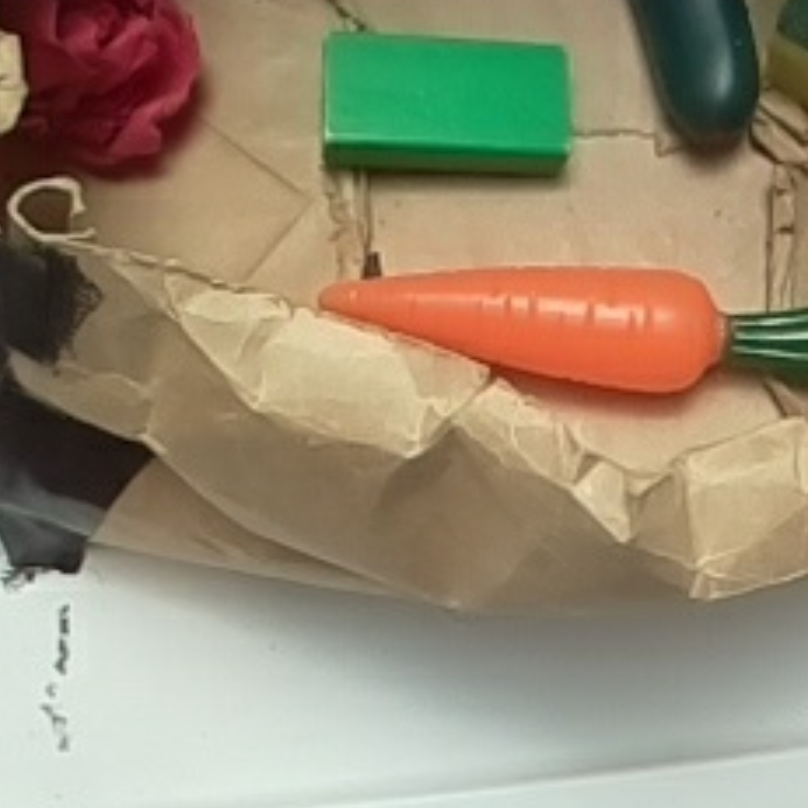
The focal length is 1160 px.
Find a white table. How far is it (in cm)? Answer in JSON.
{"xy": [543, 718], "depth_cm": 28.0}
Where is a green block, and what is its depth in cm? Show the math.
Pixel: (442, 106)
Opposite edges: (322, 100), (570, 107)
Size in pixels = √((570 - 322)² + (107 - 100)²) = 248 px
True size ≈ 6.1 cm
Depth = focal length × true size / size in pixels = 1160 × 6.1 / 248 = 28.5 cm
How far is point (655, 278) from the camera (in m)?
0.276
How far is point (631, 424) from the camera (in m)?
0.288
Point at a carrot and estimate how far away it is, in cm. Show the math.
Pixel: (564, 327)
Opposite edges: (587, 267), (587, 390)
Size in pixels = 390 - 267 = 123 px
True size ≈ 2.9 cm
Depth = focal length × true size / size in pixels = 1160 × 2.9 / 123 = 27.3 cm
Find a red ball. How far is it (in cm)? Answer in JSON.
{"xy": [103, 57], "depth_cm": 27.1}
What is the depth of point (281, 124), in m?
0.300
